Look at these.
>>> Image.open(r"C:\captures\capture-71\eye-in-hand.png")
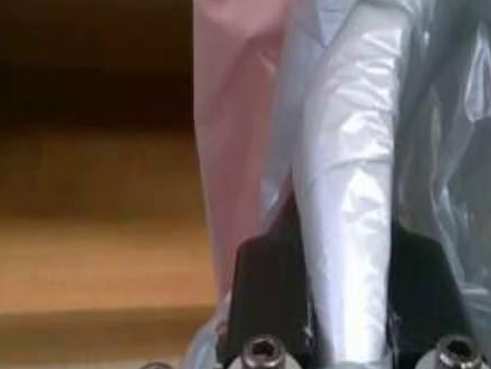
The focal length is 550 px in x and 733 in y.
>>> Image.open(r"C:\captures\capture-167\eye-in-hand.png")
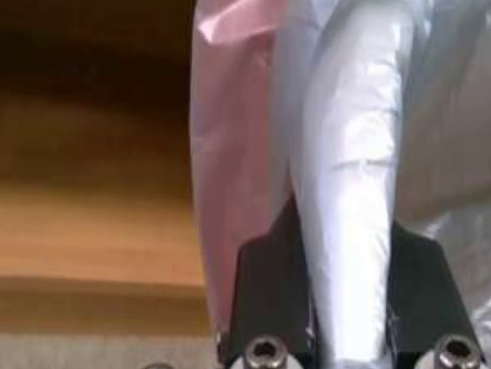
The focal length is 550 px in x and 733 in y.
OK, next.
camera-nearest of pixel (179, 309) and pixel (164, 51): pixel (179, 309)
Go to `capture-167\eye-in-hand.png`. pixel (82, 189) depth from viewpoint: 20.1 inches
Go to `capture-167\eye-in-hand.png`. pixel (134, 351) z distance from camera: 19.6 inches
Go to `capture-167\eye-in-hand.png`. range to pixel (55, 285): 17.5 inches
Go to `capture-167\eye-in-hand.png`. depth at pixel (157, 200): 20.7 inches
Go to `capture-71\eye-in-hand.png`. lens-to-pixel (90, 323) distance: 18.5 inches
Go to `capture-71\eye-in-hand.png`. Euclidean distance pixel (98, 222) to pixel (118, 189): 1.5 inches
